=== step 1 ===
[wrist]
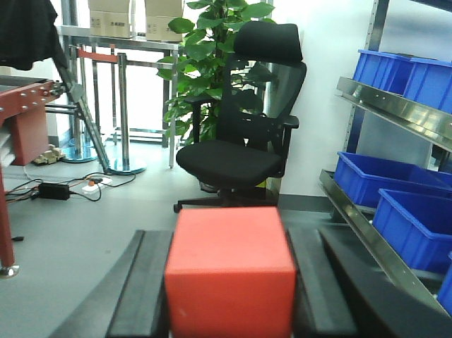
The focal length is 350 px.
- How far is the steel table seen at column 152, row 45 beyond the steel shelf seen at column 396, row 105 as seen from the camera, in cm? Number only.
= 112
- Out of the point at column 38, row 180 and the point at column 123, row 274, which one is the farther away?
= point at column 38, row 180
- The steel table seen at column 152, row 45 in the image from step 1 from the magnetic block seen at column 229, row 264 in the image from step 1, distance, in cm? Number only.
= 263
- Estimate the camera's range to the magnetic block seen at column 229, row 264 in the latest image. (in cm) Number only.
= 8
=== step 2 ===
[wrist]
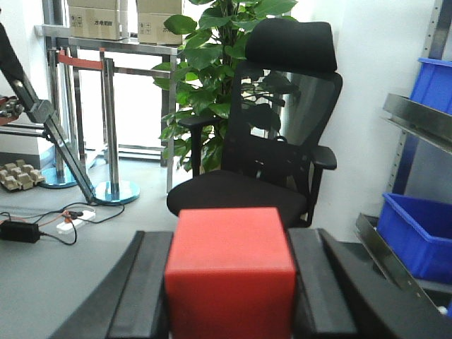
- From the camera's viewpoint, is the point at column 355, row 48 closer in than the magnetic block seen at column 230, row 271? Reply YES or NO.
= NO
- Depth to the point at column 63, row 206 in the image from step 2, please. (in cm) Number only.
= 216
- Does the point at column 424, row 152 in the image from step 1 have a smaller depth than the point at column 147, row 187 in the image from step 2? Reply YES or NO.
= YES
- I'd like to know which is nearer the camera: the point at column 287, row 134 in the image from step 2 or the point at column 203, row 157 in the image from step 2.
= point at column 287, row 134 in the image from step 2
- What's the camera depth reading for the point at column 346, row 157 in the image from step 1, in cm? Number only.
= 184
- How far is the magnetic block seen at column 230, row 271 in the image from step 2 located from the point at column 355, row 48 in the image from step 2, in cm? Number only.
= 157
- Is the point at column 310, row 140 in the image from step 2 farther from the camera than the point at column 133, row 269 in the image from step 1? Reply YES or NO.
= YES
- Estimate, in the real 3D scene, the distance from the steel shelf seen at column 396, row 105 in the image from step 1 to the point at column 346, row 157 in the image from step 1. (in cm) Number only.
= 49
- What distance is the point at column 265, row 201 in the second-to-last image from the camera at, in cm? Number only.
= 235
